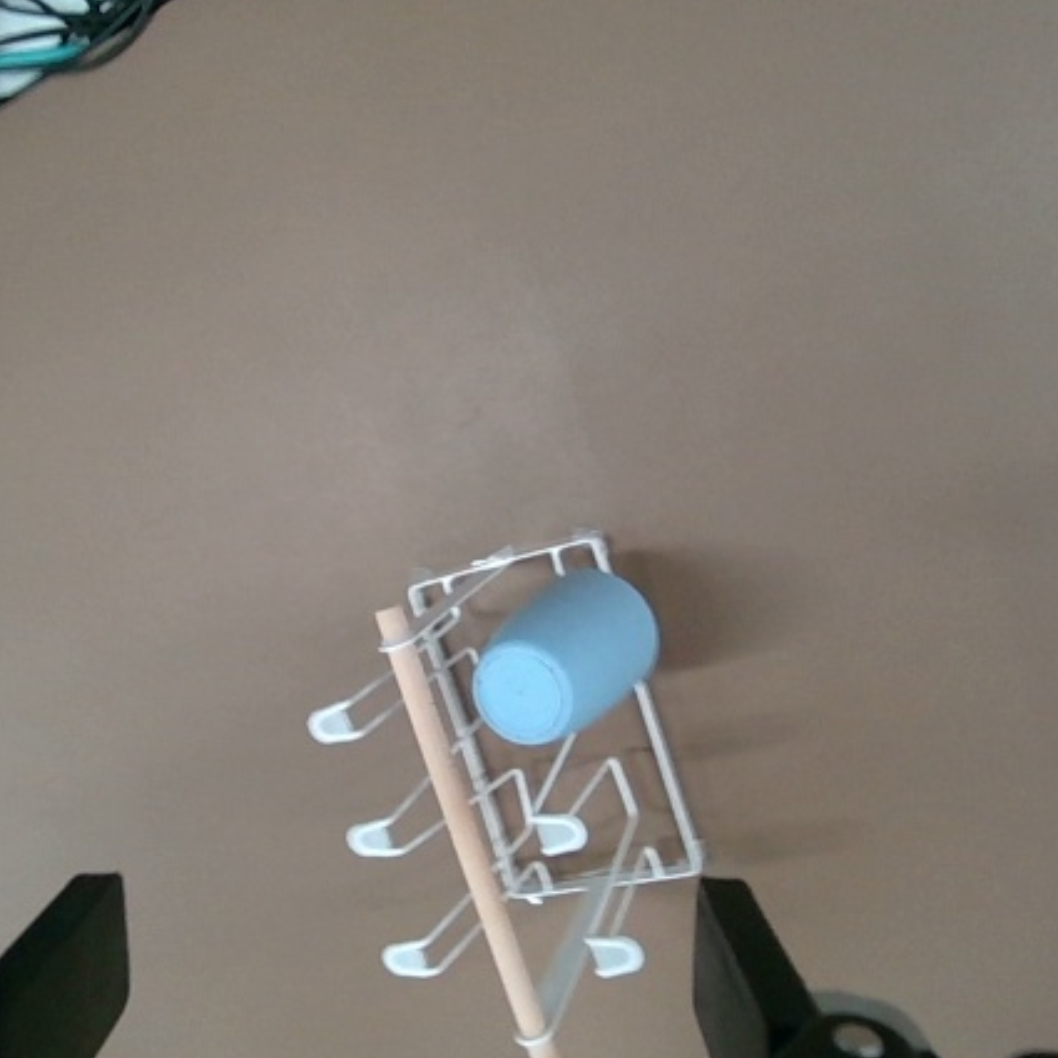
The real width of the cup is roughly 7 centimeters.
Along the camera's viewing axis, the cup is 45 centimeters out.
